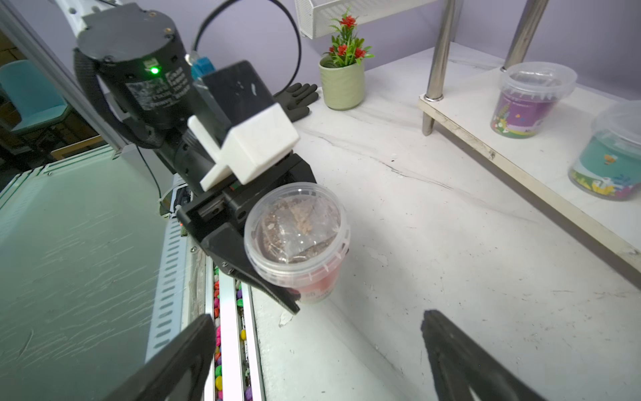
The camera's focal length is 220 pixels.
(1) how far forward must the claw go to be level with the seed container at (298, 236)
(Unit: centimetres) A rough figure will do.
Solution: The seed container at (298, 236): 6 cm.
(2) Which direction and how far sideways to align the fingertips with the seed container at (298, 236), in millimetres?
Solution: Estimate: 13 mm left.
